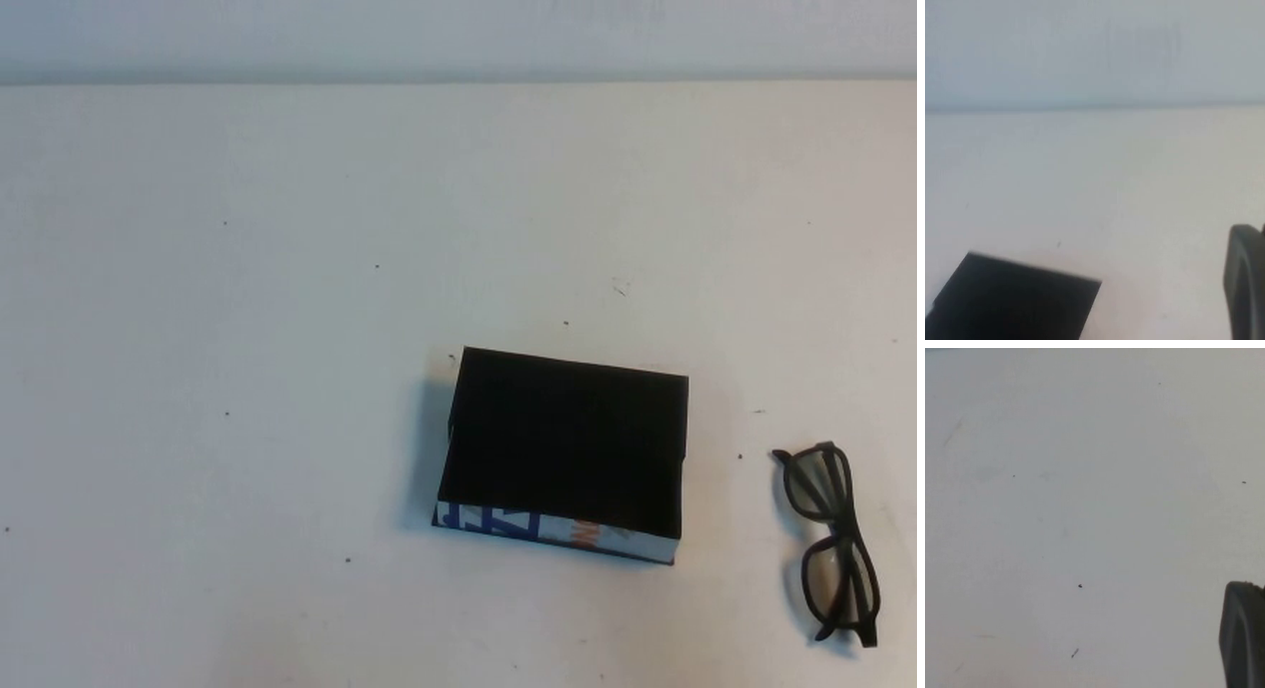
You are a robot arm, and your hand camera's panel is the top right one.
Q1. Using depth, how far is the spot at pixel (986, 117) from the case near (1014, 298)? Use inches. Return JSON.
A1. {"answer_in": 19.3}

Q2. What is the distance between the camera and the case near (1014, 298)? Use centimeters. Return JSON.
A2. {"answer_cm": 44.0}

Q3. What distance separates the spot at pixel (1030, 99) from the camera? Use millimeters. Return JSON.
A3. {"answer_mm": 805}

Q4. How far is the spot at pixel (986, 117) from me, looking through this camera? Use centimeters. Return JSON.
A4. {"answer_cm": 84.9}

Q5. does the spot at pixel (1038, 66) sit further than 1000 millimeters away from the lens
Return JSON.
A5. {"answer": false}

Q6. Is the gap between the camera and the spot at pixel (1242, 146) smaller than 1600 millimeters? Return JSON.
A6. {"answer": true}

